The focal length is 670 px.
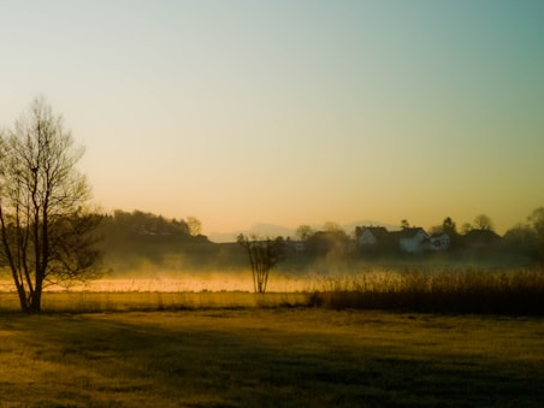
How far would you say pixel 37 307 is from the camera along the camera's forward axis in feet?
131

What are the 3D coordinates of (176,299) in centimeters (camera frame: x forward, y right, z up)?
(4407, -629, -613)

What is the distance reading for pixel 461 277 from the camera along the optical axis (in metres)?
40.2

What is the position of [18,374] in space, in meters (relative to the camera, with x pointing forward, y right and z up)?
(15.14, -5.79, -3.93)

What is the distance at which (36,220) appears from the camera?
137 feet

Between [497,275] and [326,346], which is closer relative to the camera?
[326,346]

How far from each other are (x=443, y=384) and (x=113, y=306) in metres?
29.1

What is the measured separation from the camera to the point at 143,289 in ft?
204

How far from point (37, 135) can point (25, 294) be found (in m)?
10.4

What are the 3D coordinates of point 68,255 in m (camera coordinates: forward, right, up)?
(41.71, -12.89, -3.36)

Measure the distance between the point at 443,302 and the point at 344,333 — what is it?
14811mm

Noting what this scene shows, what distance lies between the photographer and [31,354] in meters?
18.9

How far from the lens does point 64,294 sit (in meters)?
48.6

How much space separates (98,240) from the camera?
4155 centimetres

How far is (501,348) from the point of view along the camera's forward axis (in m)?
22.1

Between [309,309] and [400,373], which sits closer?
[400,373]

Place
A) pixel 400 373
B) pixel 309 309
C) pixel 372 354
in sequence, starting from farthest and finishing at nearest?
pixel 309 309
pixel 372 354
pixel 400 373

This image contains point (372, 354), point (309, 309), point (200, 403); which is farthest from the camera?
point (309, 309)

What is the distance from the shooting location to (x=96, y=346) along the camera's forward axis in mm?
21313

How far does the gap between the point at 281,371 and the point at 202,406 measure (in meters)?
4.34

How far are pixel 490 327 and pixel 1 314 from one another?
24.0 m

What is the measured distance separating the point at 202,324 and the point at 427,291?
15219mm
